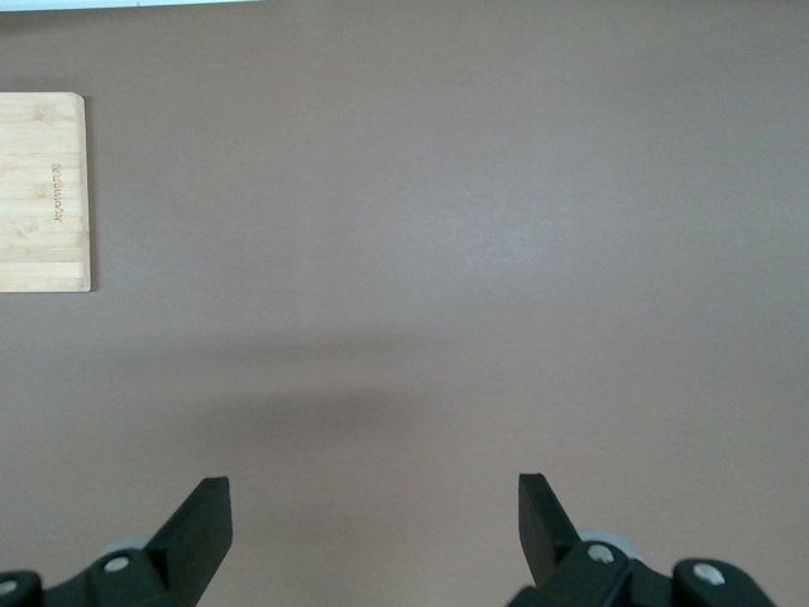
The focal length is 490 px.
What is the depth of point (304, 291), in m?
0.60
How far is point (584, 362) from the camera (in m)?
0.60
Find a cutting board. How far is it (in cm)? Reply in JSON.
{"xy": [43, 142], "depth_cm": 58.3}
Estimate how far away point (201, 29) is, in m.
0.59
